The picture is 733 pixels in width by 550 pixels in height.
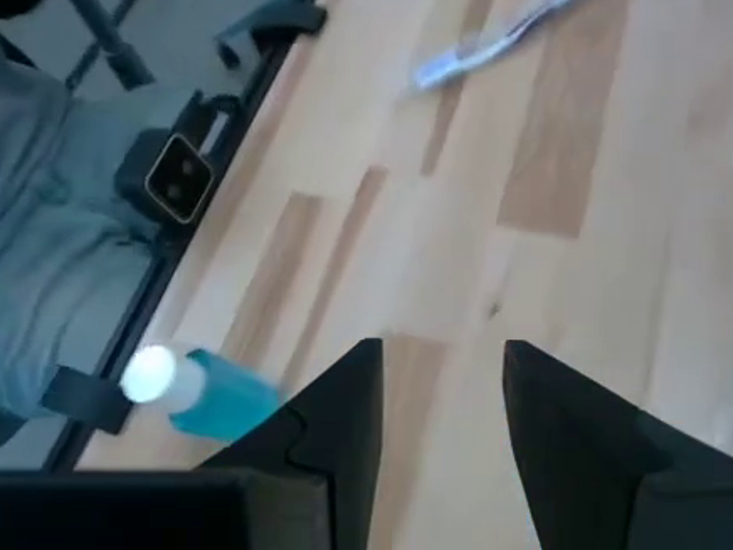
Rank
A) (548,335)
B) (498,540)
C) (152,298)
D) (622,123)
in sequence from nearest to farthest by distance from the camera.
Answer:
(498,540), (548,335), (622,123), (152,298)

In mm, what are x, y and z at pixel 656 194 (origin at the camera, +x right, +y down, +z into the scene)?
(155, -43, 283)

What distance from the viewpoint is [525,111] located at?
0.33 meters

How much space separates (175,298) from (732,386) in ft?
0.98

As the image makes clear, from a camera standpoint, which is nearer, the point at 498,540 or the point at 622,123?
the point at 498,540

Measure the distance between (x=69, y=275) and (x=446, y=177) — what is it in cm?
25.2

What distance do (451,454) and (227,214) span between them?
20.4 cm

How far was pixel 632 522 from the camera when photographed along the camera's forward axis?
0.06m

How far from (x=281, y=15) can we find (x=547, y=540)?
422 mm

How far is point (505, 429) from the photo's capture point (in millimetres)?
253

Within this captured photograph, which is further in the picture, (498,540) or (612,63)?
(612,63)

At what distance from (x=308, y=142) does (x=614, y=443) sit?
1.075ft

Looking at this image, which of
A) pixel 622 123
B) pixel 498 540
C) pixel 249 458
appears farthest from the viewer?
pixel 622 123

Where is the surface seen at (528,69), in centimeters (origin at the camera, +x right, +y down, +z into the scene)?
(10.4, -13.1, 34.2)

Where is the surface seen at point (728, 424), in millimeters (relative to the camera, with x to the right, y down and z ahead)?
(157, 65, 229)

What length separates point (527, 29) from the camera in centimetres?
35.4

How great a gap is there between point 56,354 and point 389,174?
0.759 ft

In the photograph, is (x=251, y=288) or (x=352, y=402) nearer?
(x=352, y=402)

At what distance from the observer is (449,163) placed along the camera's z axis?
32.7 cm

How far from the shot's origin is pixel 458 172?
0.32 metres

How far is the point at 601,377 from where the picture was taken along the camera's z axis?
0.25 meters

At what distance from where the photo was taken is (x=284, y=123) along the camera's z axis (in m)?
0.38

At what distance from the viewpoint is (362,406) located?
0.08 metres
